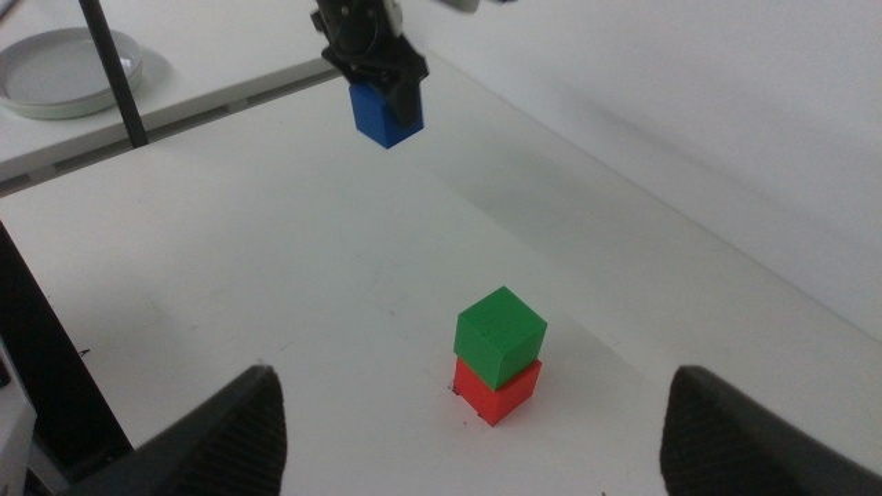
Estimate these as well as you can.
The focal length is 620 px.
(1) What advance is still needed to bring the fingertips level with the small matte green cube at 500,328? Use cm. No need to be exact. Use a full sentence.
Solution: The forward offset of the small matte green cube at 500,328 from the gripper's fingertips along the gripper's axis is 32 cm.
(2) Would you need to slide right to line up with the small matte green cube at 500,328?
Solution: Yes.
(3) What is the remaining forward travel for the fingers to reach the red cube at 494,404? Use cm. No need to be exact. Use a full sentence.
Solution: The fingertips would come level with the red cube at 494,404 after a forward move of 33 cm.
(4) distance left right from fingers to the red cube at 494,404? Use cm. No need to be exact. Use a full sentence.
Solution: In the left-right direction, the red cube at 494,404 is displaced from the claw by 3 cm right.
